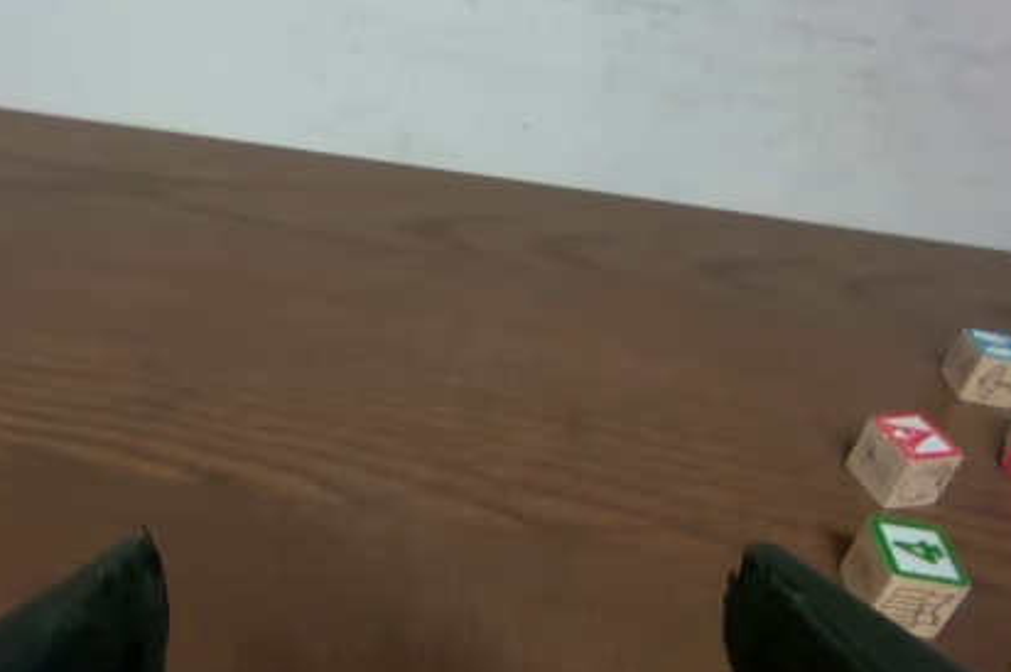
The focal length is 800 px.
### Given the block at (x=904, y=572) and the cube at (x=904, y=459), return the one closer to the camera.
block

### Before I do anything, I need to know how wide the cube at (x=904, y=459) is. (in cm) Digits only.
4.4

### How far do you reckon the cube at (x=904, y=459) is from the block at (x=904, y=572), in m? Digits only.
0.072

